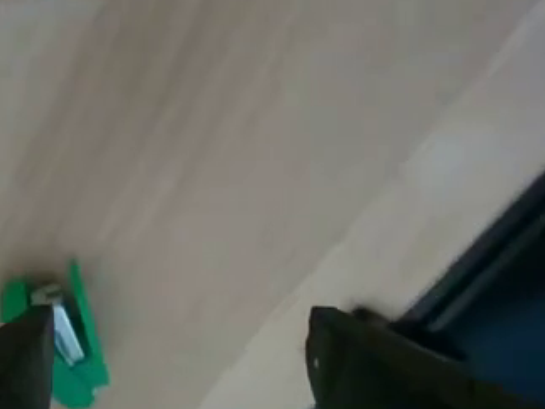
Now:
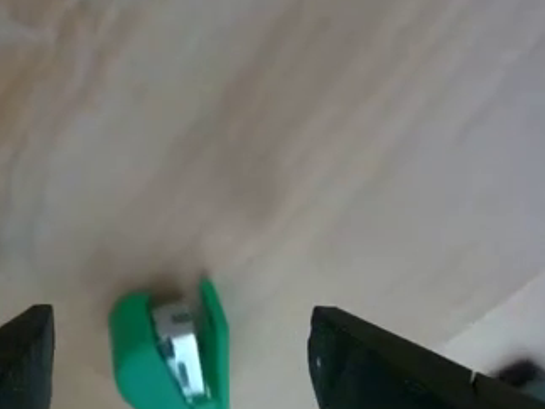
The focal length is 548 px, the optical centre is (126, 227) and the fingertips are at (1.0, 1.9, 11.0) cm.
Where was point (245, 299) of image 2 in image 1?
[108, 274]
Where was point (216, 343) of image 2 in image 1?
[83, 312]
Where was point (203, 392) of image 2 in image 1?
[82, 357]
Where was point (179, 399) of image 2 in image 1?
[63, 365]
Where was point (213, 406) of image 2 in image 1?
[93, 368]
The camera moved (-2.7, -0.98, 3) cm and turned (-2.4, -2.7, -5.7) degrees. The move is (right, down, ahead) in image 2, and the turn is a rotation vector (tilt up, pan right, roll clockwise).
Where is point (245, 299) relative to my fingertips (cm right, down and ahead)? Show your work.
Match in image 1: (108, 274)
Lens distortion: small
Corrected for the turn = (108, 274) rotated by (2.4, 2.7, 5.7) degrees = (130, 250)
Shift in x = 130 - 245 = -115 px
Pixels from centre = 130 - 126 = 4 px
Depth = (focal length * move right - pixels from centre * move ahead) / shift = (548 * (-2.7) - 4 * 3) / (-115) = (-1479.6 - 12) / (-115) = -1491.6 / (-115) = 13.0 cm
Right of the camera = (x - centre x) * depth / focal length = (245 - 126) * 13.0 / 548 = 2.8 cm
Down from the camera = (y - centre y) * depth / focal length = (299 - 227) * 13.0 / 548 = 1.7 cm
From the fingertips = (right, down, depth) - fingertips = (2.8, 1.7, 13.0) - (1.0, 1.9, 11.0) = (1.8, -0.2, 2.0) cm
Between the fingers? no
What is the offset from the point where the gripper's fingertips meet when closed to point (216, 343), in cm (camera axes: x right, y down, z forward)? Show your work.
Match in image 1: (83, 312)
Lens distortion: small
Corrected for the turn = (83, 312) rotated by (2.4, 2.7, 5.7) degrees = (102, 285)
Shift in x = 102 - 216 = -114 px
Pixels from centre = 102 - 126 = -24 px
Depth = (focal length * move right - pixels from centre * move ahead) / shift = (548 * (-2.7) - (-24) * 3) / (-114) = (-1479.6 - (-72)) / (-114) = -1407.6 / (-114) = 12.3 cm
Right of the camera = (x - centre x) * depth / focal length = (216 - 126) * 12.3 / 548 = 2.0 cm
Down from the camera = (y - centre y) * depth / focal length = (343 - 227) * 12.3 / 548 = 2.6 cm
From the fingertips = (right, down, depth) - fingertips = (2.0, 2.6, 12.3) - (1.0, 1.9, 11.0) = (1.0, 0.7, 1.3) cm
Between the fingers? maybe
